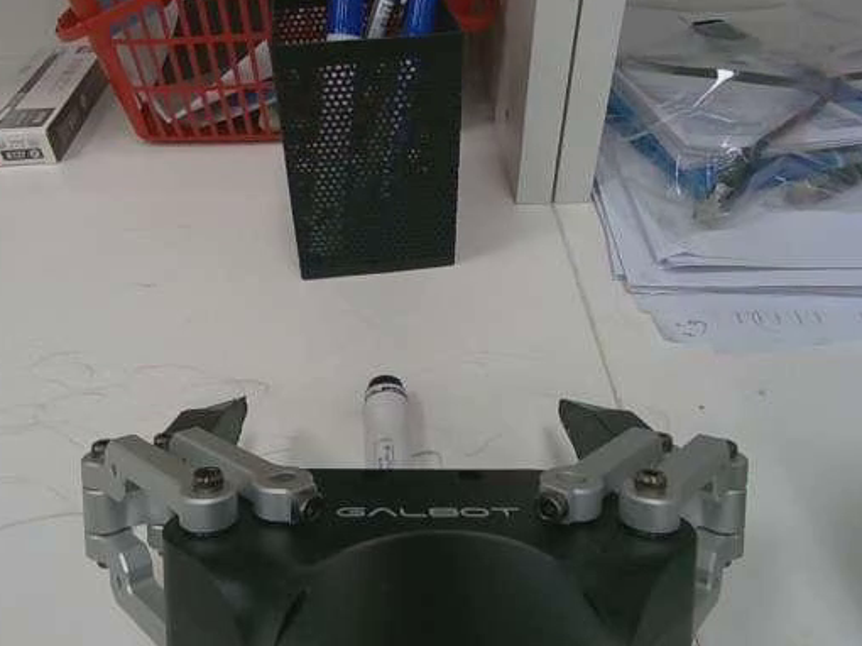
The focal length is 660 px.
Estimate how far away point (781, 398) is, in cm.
24.0
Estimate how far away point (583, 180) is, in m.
0.334
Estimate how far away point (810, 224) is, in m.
0.298
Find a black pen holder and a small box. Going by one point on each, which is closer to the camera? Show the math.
Black pen holder: at (370, 110), depth ~ 25.6 cm
Small box: at (29, 120), depth ~ 40.0 cm
Comparison: 25.6 < 40.0
Answer: black pen holder
